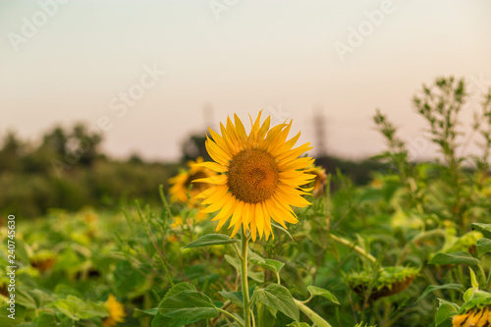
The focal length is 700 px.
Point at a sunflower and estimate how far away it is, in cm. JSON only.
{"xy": [254, 176], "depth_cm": 135.1}
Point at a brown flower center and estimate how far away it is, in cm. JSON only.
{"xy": [252, 176], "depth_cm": 135.2}
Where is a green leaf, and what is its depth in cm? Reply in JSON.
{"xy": [189, 306], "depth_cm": 129.1}
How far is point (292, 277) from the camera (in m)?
1.519
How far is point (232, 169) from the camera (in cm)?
134.7
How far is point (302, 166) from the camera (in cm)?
133.3
